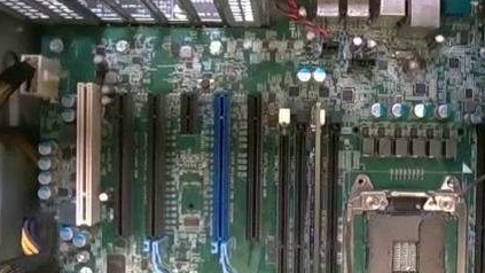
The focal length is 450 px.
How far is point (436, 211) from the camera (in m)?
0.282
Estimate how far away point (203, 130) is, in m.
0.284
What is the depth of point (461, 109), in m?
0.284
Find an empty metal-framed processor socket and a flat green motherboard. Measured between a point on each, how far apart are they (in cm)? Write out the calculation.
Empty metal-framed processor socket: at (401, 250), depth: about 28.4 cm
Flat green motherboard: at (187, 200), depth: about 28.5 cm
Offset in the image plane: about 13.9 cm
Depth offset = 28.5 - 28.4 = 0.1 cm
Straight-line distance = sqrt(offset in the image plane^2 + depth offset^2) = sqrt(13.9^2 + 0.1^2) = 13.9 cm
